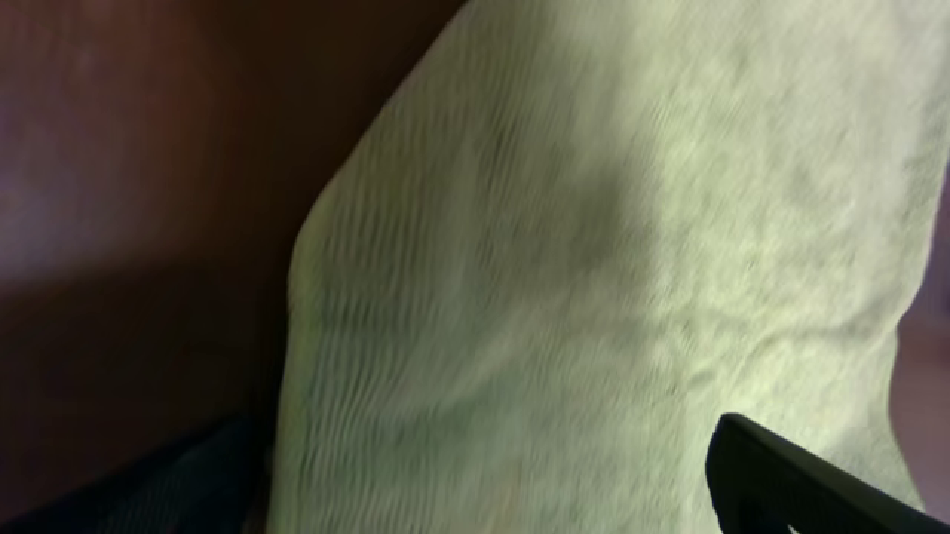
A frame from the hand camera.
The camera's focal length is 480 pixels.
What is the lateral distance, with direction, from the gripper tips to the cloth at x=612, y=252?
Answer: It comes to 3.9 centimetres to the right.
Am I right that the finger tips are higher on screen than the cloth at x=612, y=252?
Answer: No.
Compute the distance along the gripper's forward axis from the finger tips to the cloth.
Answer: Close to 5.6 centimetres.
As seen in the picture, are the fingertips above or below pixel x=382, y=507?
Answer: In the picture, the fingertips are above pixel x=382, y=507.
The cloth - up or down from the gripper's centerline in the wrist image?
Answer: In the picture, up.
